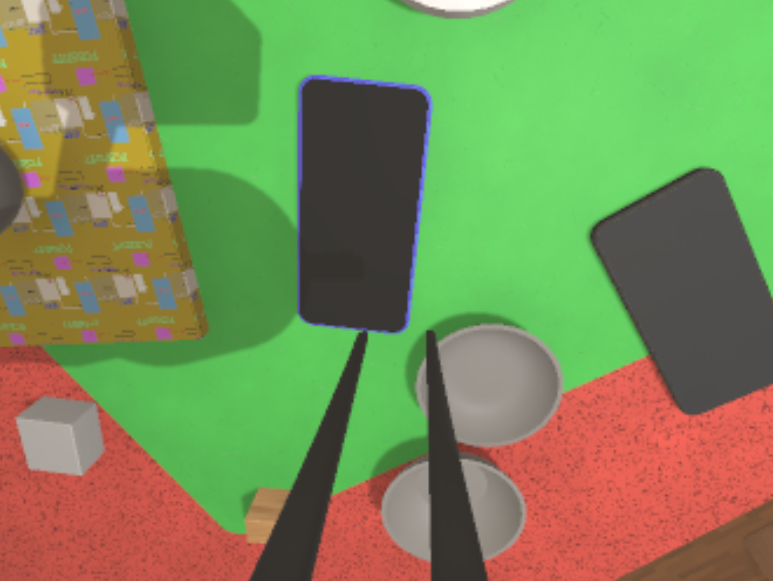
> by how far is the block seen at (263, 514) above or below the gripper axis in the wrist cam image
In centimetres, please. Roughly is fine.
20 centimetres down in the tool frame.
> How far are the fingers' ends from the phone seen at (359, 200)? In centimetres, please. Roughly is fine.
Around 12 centimetres to the phone seen at (359, 200).
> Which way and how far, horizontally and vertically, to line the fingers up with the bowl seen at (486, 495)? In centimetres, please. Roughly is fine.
I'd say 6 centimetres right and 19 centimetres down.
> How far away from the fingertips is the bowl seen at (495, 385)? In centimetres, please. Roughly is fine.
17 centimetres, roughly.
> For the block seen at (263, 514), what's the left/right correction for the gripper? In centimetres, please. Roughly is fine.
Around 10 centimetres left.
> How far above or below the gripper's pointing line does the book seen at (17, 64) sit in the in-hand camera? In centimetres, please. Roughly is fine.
10 centimetres up in the tool frame.
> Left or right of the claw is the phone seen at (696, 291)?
Right.
